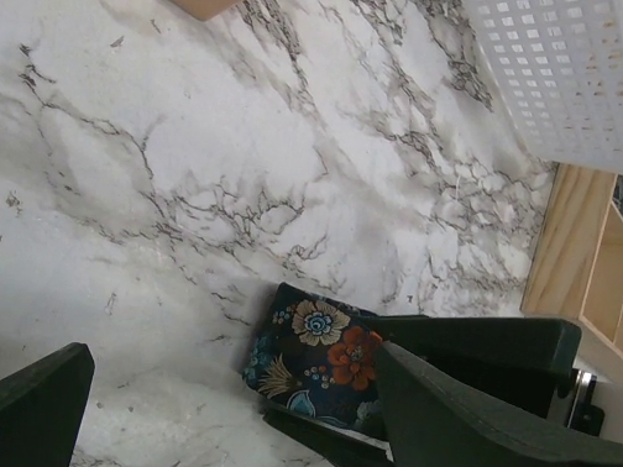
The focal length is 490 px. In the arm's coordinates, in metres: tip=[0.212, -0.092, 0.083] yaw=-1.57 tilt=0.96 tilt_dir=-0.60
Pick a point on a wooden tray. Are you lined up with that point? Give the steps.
Wooden tray: at (587, 279)
Where the gripper would land if lowered vertically: (128, 319)
Gap right in the image: about 0.396 m
Gap up in the image: about -0.005 m (measured parallel to the ground, though from here the point appears above the landing spot)
Image right, in the arm's axes = (cos(yaw), sin(yaw)) = (cos(-1.57), sin(-1.57)) = (0.001, -1.000)
Image up, in the arm's axes = (-sin(yaw), cos(yaw)) = (1.000, 0.001)
Move = gap right * image right + gap up * image up = 0.396 * (0.001, -1.000) + (-0.005) * (1.000, 0.001) = (-0.005, -0.396) m
New position = tip + move = (0.212, -0.092) + (-0.005, -0.396) = (0.207, -0.488) m
Length of the move = sqrt((-0.005)^2 + (-0.396)^2) = 0.396 m
Lined up (within 0.02 m)? 0.396 >= 0.02, so no
